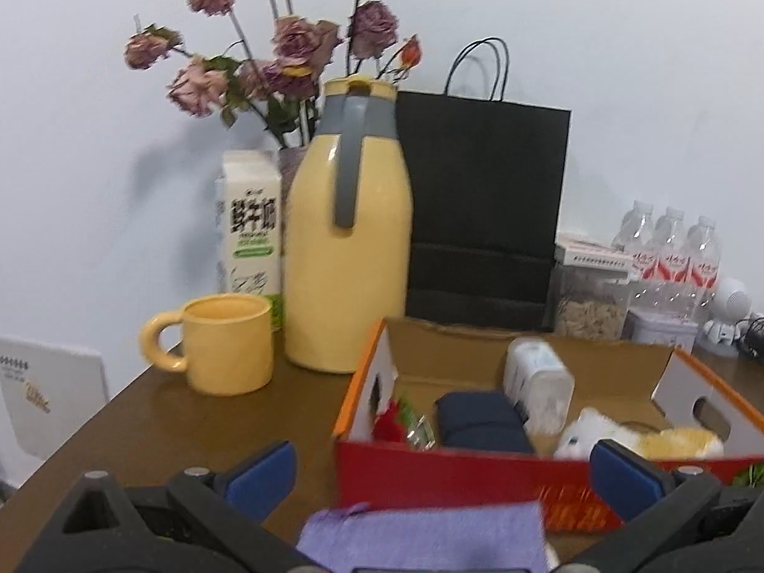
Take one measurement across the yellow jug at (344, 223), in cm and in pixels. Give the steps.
Real size ≈ 13.0 cm
Opposite edges: (287, 220), (410, 227)
Size in the image = √((410 − 287)² + (227 − 220)²) = 123 px
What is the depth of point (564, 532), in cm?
27.5
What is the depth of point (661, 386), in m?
0.48
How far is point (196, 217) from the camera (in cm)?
67.6
